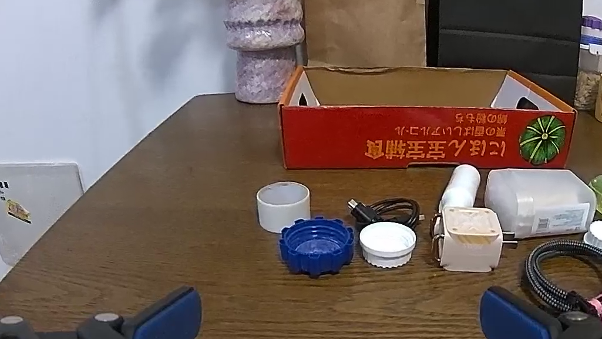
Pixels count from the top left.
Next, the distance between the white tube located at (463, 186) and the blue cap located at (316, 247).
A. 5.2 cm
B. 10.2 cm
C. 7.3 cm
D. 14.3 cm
D
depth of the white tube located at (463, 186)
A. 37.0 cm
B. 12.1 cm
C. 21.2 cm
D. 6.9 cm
A
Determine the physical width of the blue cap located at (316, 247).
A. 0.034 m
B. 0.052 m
B
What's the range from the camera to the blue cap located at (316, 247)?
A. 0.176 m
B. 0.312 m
B
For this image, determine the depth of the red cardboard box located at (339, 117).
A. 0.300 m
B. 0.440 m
B
